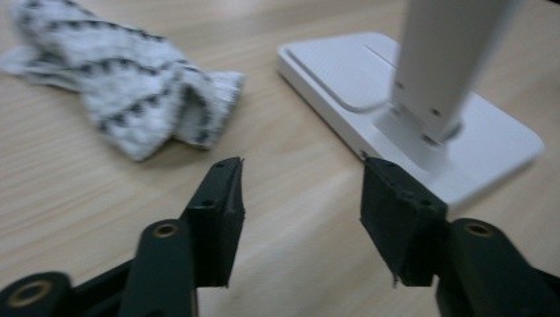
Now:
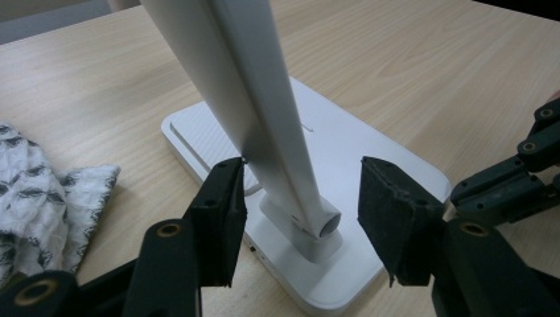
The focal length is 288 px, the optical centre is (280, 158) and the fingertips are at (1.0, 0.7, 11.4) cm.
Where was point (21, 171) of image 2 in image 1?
[171, 61]
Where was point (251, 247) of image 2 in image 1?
[360, 154]
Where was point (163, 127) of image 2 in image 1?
[280, 52]
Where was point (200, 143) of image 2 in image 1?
[318, 68]
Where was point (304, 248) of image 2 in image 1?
[414, 156]
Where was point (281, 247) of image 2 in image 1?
[394, 153]
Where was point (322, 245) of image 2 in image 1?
[435, 155]
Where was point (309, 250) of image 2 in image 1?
[420, 157]
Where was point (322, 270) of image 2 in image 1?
[432, 176]
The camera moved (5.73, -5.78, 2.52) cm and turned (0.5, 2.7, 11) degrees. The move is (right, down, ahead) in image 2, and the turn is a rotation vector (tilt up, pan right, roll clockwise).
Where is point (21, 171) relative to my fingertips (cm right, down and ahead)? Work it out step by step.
Match in image 1: (171, 61)
Lens distortion: small
Without the rotation = (171, 61) rotated by (-0.5, -2.7, -11) degrees = (139, 86)
Parallax in x = 139 - 21 = 118 px
Pixels from centre = 139 - 280 = -141 px
Depth = (focal length · move right - pixels from centre · move ahead) / parallax = (288 · 5.73 - (-141) · 2.52) / 118 = (1650.24 - (-355.32)) / 118 = 2005.56 / 118 = 17.0 cm
Right of the camera = (x - centre x) · depth / focal length = (21 - 280) · 17.0 / 288 = -15.3 cm
Down from the camera = (y - centre y) · depth / focal length = (171 - 158) · 17.0 / 288 = 0.8 cm
Offset = (right, down, depth) - fingertips = (-15.3, 0.8, 17.0) - (1.0, 0.7, 11.4) = (-16.3, 0.1, 5.6) cm
Between the fingers? no
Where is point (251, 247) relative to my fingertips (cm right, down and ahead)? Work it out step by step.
Match in image 1: (360, 154)
Lens distortion: small
Without the rotation = (360, 154) rotated by (-0.5, -2.7, -11) degrees = (344, 143)
Parallax in y = 143 - 247 = -104 px
Pixels from centre = 143 - 158 = -15 px
Depth = (focal length · move down - pixels from centre · move ahead) / parallax = (288 · (-5.78) - (-15) · 2.52) / (-104) = (-1664.64 - (-37.8)) / (-104) = -1626.84 / (-104) = 15.6 cm
Right of the camera = (x - centre x) · depth / focal length = (251 - 280) · 15.6 / 288 = -1.6 cm
Down from the camera = (y - centre y) · depth / focal length = (247 - 158) · 15.6 / 288 = 4.8 cm
Offset = (right, down, depth) - fingertips = (-1.6, 4.8, 15.6) - (1.0, 0.7, 11.4) = (-2.6, 4.1, 4.2) cm
Between the fingers? no
